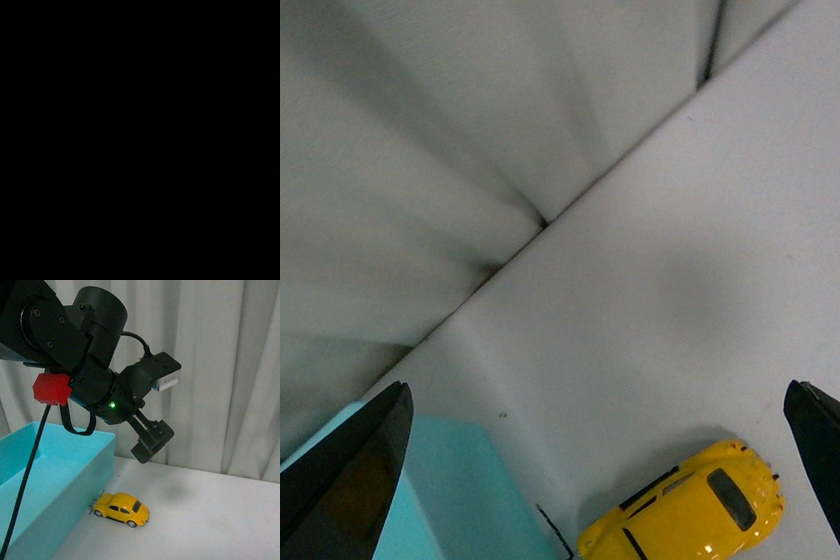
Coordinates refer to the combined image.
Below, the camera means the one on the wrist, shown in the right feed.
Align with the toy located at 691,514: left or right? -> Right
Up-down offset from the TCP line to the toy located at 691,514, per the wrist camera? -> 121 mm down
Quick one: depth of the toy located at 691,514? -> Approx. 205 mm
